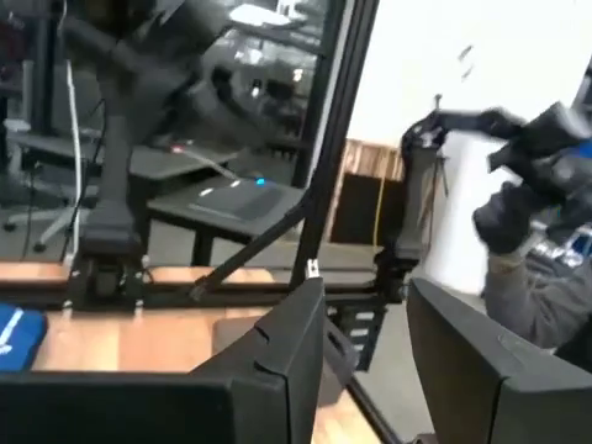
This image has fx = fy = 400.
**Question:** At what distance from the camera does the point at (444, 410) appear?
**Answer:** 0.077 m

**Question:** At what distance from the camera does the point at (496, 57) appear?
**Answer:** 2.379 m

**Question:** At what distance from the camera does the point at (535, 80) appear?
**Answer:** 2.341 m

